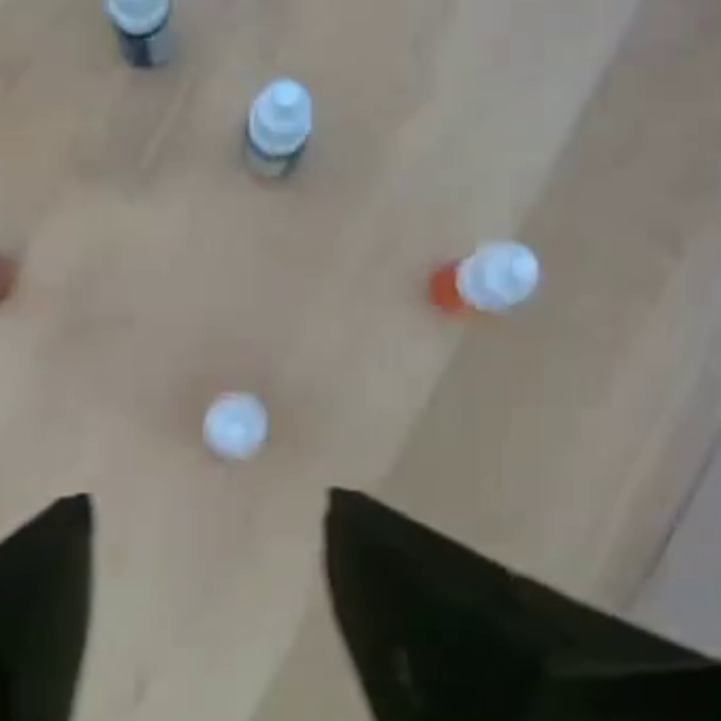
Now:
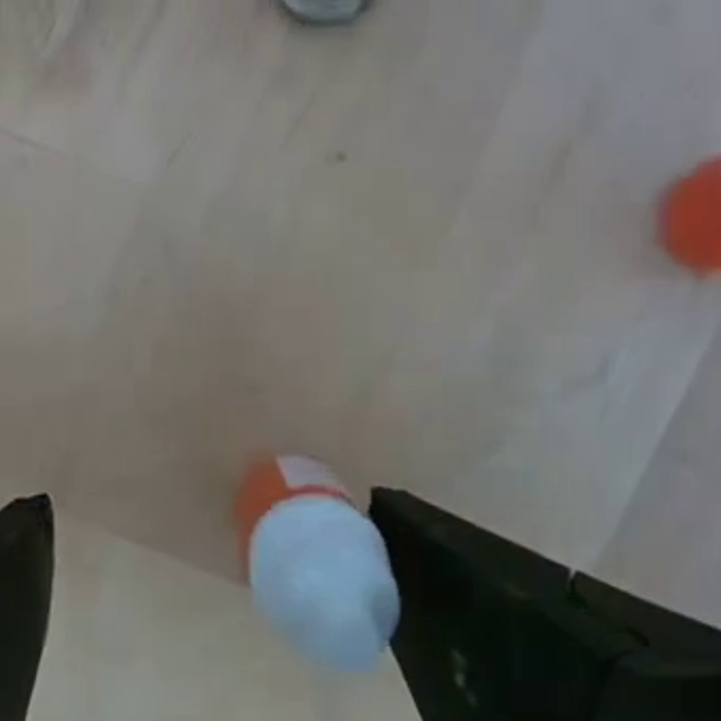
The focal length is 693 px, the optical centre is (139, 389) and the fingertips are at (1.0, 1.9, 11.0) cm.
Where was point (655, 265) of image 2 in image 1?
[423, 311]
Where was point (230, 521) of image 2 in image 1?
[197, 417]
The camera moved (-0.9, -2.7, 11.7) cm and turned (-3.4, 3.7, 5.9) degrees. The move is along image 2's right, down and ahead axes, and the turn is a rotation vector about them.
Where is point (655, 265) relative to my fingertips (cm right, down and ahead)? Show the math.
Match in image 1: (423, 311)
Lens distortion: small
Corrected for the turn = (423, 311) rotated by (3.4, -3.7, -5.9) degrees = (363, 245)
Parallax in x = 363 − 655 = -292 px
Pixels from centre = 363 − 139 = 224 px
Depth = (focal length × move right − pixels from centre × move ahead) ÷ parallax = (693 × (-0.9) − 224 × 11.7) ÷ (-292) = (-623.7 − 2620.8) ÷ (-292) = -3244.5 ÷ (-292) = 11.1 cm
Right of the camera = (x − centre x) × depth ÷ focal length = (655 − 139) × 11.1 ÷ 693 = 8.3 cm
Down from the camera = (y − centre y) × depth ÷ focal length = (265 − 389) × 11.1 ÷ 693 = -2.0 cm
From the fingertips = (right, down, depth) − fingertips = (8.3, -2.0, 11.1) − (1.0, 1.9, 11.0) = (7.3, -3.9, 0.1) cm
Would closing now pinch that exact spot? no
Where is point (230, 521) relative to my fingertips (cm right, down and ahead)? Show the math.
Match in image 1: (197, 417)
Lens distortion: small
Corrected for the turn = (197, 417) rotated by (3.4, -3.7, -5.9) degrees = (153, 372)
Parallax in y = 372 − 521 = -149 px
Pixels from centre = 372 − 389 = -17 px
Depth = (focal length × move down − pixels from centre × move ahead) ÷ parallax = (693 × (-2.7) − (-17) × 11.7) ÷ (-149) = (-1871.1 − (-198.9)) ÷ (-149) = -1672.2 ÷ (-149) = 11.2 cm
Right of the camera = (x − centre x) × depth ÷ focal length = (230 − 139) × 11.2 ÷ 693 = 1.5 cm
Down from the camera = (y − centre y) × depth ÷ focal length = (521 − 389) × 11.2 ÷ 693 = 2.1 cm
From the fingertips = (right, down, depth) − fingertips = (1.5, 2.1, 11.2) − (1.0, 1.9, 11.0) = (0.5, 0.2, 0.2) cm
Would closing now pinch that exact spot? yes
